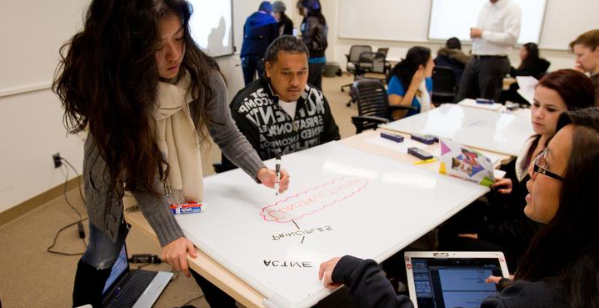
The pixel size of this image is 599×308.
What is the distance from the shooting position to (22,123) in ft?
8.56

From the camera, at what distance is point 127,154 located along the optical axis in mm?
1084

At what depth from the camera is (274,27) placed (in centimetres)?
465

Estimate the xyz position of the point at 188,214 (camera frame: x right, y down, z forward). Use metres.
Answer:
(-0.39, 0.21, 1.36)

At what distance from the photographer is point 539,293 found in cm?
72

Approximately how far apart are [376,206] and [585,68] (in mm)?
2800

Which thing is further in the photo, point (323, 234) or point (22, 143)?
point (22, 143)

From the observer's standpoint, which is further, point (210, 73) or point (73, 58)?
point (210, 73)

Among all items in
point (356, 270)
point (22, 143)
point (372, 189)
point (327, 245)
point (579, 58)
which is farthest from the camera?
point (579, 58)

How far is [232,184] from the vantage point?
63.6 inches

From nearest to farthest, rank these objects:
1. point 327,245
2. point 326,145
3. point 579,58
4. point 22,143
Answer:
point 327,245
point 326,145
point 22,143
point 579,58

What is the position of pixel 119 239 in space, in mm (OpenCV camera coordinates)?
(-655, 313, 1405)

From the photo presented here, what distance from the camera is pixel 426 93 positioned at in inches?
132

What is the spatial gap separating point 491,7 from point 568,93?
100 inches

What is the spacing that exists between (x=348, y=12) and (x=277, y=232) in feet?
27.0

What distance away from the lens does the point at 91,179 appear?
1.21 meters

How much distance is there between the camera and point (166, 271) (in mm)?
2162

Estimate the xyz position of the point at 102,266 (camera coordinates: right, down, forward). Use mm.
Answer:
(-707, 405, 1388)

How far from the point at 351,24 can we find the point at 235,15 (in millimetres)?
4213

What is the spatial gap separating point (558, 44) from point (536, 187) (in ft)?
25.2

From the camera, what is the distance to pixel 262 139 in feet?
6.54

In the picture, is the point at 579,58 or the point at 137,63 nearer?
the point at 137,63

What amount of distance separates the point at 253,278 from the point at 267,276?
0.04 meters
